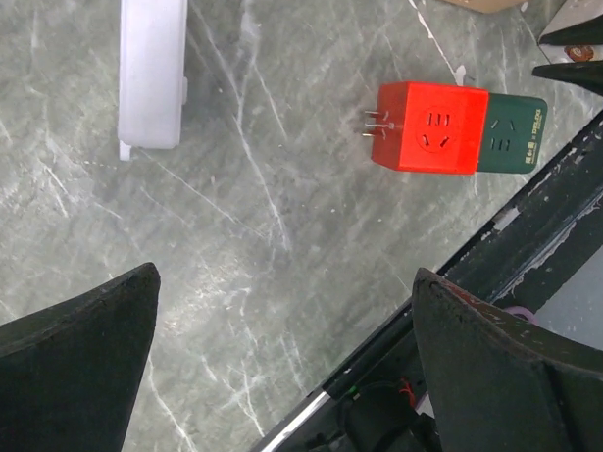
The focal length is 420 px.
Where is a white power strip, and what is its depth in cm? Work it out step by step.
Location: (155, 6)
Edge pixels: (120, 73), (183, 74)
Size in the image = √((183 − 120)² + (74 − 73)²) = 63 px
Real size ≈ 3.0 cm
Distance = focal length × real size / size in the image = 420 × 3.0 / 63 = 20.0 cm
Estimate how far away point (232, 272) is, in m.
0.332
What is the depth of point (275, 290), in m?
0.348
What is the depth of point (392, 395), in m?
0.375
